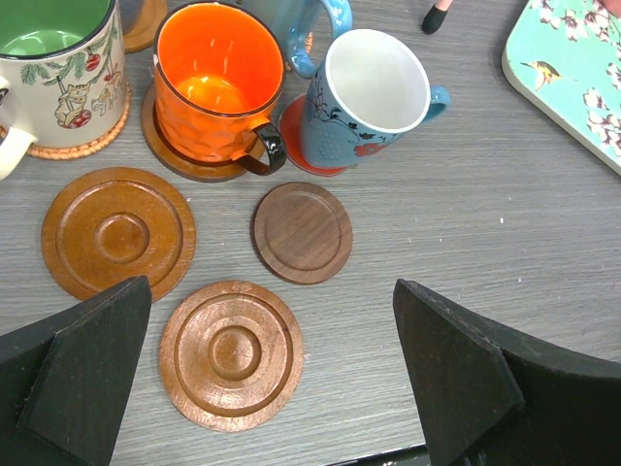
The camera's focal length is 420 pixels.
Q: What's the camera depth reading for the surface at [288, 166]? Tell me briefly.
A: That's 375mm.
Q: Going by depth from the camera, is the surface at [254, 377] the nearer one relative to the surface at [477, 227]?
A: yes
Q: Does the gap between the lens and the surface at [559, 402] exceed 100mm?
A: no
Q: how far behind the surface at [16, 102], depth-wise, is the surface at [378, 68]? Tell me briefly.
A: I'd say 75mm.
